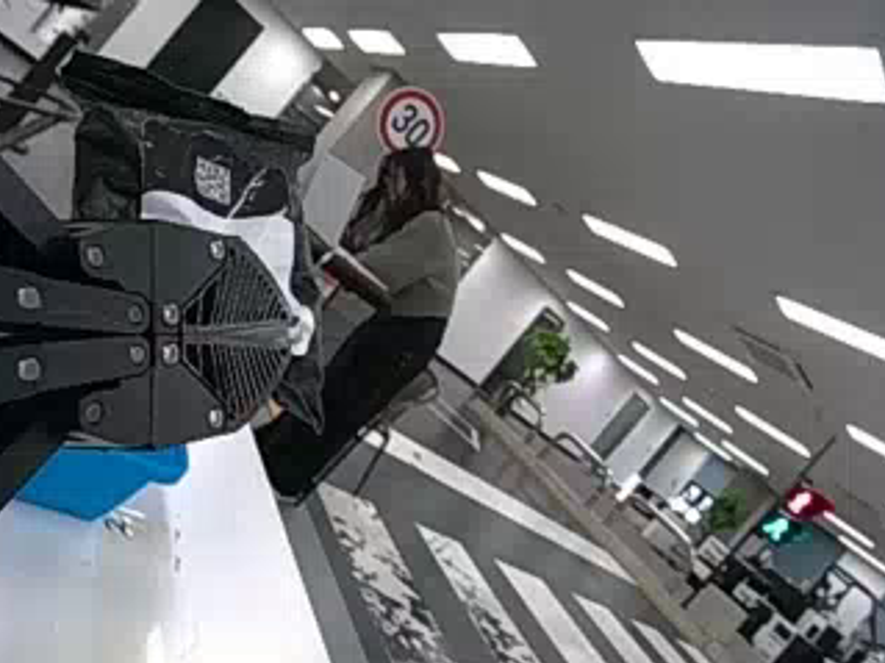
Query: Before I pick it up, is the green leafy plant near (553, 367) wider than 0.8 ft?
Result: Yes
Query: What's the camera's distance to the green leafy plant near (553, 367), in feet? Answer in a sentence.
Result: It's 23.0 ft away.
